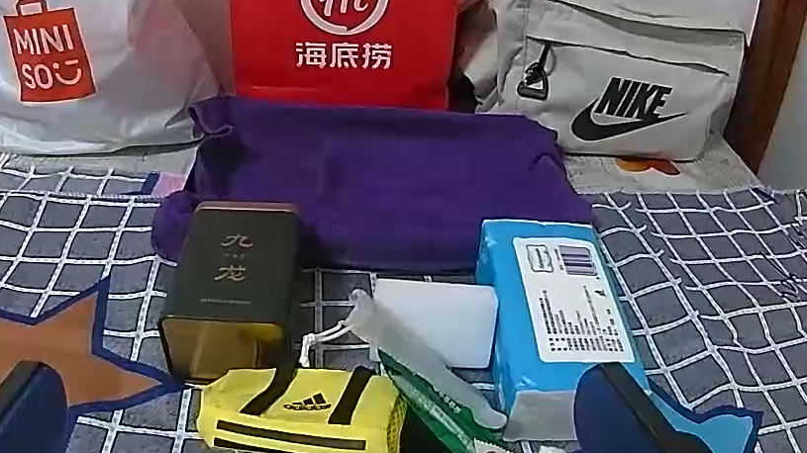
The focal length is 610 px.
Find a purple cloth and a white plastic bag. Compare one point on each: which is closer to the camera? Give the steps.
Purple cloth: at (389, 187), depth ≈ 56.4 cm
White plastic bag: at (86, 57), depth ≈ 51.1 cm
Depths: 51.1 < 56.4
Answer: white plastic bag
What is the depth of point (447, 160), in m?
0.598
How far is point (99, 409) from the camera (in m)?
0.352
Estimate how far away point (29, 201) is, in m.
0.524
